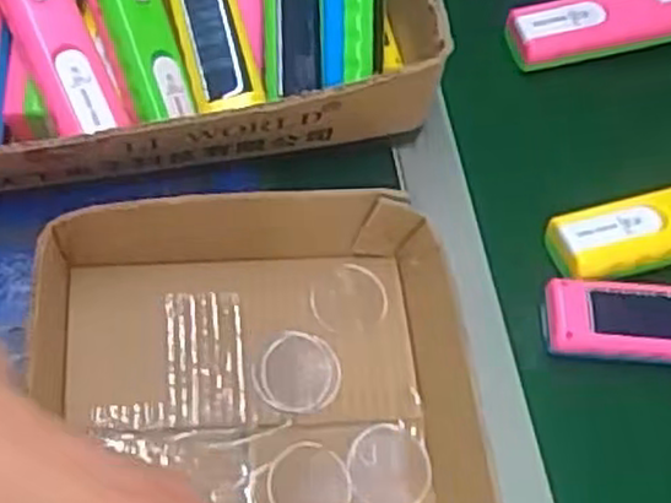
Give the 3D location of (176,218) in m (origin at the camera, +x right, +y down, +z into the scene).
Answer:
(-0.090, -0.018, 0.479)

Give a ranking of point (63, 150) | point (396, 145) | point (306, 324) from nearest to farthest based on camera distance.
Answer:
point (63, 150)
point (306, 324)
point (396, 145)

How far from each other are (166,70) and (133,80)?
0.070 ft

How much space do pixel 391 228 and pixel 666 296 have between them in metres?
0.162

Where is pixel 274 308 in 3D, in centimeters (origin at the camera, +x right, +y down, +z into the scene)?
(-3.7, 3.3, 51.1)

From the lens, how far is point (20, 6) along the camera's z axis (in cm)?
49.1

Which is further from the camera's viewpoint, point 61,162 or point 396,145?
point 396,145

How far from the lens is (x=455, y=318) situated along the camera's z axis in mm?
511

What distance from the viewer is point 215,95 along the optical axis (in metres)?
0.497

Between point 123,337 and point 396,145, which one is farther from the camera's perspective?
point 396,145

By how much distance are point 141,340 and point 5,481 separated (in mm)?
260

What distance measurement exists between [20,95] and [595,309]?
364 mm

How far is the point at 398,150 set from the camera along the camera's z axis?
22.82 inches

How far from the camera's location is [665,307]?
53.0cm

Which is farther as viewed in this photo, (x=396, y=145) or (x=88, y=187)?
(x=396, y=145)

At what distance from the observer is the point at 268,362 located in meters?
0.500

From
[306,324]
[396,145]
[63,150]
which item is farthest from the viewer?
[396,145]

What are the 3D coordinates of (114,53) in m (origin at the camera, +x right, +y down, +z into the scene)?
(-0.136, -0.122, 0.513)

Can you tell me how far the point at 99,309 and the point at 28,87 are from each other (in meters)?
0.142

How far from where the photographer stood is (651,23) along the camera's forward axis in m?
0.621

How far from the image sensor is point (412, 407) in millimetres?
502

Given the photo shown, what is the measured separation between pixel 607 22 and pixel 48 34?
37.6 centimetres

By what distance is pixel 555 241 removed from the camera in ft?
1.778
